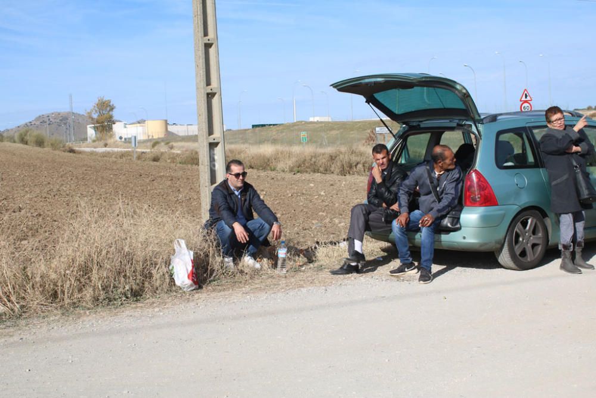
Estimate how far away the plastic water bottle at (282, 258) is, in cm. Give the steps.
Edges: (282, 239), (281, 272)
Real span ≈ 36.4 cm
Span in pixels = √((282 − 281)² + (272 − 239)²) = 33 px
Focal length ≈ 720 px
Depth = focal length × real span ÷ span in pixels = 720 × 36.4 ÷ 33 = 794.2 cm
